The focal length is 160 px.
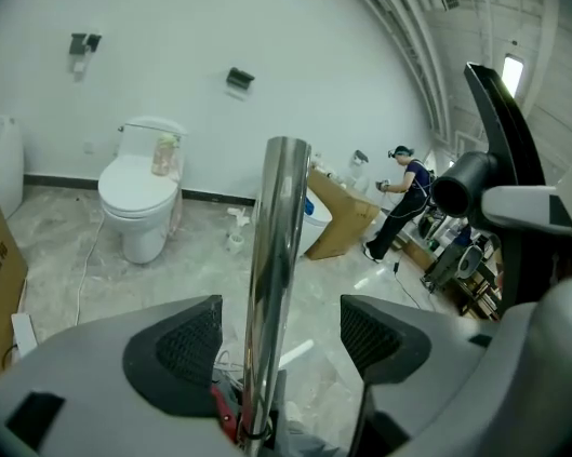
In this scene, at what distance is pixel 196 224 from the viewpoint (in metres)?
1.128

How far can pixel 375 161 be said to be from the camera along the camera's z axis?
7.380ft

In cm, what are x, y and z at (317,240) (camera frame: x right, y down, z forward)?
(26.2, 10.1, 135.4)

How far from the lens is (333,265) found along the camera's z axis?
1.498m

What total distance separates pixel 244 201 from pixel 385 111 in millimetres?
2155

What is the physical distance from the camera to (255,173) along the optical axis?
1.482 meters

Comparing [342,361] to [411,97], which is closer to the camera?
[342,361]

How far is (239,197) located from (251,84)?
99.6 centimetres

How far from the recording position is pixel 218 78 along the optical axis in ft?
2.667

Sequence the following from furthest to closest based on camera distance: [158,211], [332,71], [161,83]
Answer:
[332,71] → [161,83] → [158,211]

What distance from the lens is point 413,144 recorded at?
2.515 meters

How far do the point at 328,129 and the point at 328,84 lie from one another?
0.443m

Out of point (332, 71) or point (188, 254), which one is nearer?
point (188, 254)

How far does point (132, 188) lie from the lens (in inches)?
18.75

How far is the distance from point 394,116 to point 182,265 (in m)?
2.973

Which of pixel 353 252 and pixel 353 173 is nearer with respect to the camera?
pixel 353 252

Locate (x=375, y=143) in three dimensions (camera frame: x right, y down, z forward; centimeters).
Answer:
(128.4, -119.9, 197.8)

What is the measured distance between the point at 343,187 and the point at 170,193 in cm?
119.6

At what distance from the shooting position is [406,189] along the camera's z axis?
1566mm

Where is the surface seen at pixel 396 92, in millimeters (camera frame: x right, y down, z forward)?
(1493, -1796, 1519)

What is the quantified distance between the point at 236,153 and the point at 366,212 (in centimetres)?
121.0

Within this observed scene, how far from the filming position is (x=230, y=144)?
1187 mm

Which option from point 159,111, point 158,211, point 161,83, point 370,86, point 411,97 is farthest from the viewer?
point 411,97
